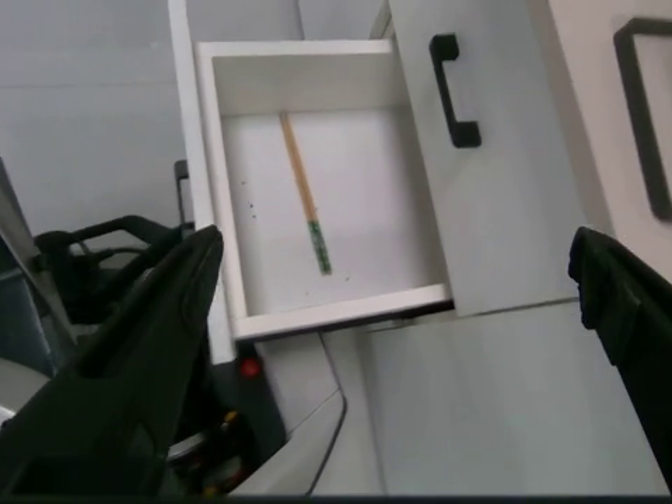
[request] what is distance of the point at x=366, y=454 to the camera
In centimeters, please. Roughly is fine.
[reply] Roughly 91 centimeters.
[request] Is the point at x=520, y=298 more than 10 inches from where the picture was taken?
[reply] yes
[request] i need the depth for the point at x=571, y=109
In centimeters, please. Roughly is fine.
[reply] Estimated at 24 centimeters.
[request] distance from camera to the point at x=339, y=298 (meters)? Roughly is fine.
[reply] It's 0.62 meters away.
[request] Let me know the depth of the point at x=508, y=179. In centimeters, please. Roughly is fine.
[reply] The depth is 34 centimeters.
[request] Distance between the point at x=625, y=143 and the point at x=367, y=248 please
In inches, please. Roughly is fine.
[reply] Estimated: 16 inches.
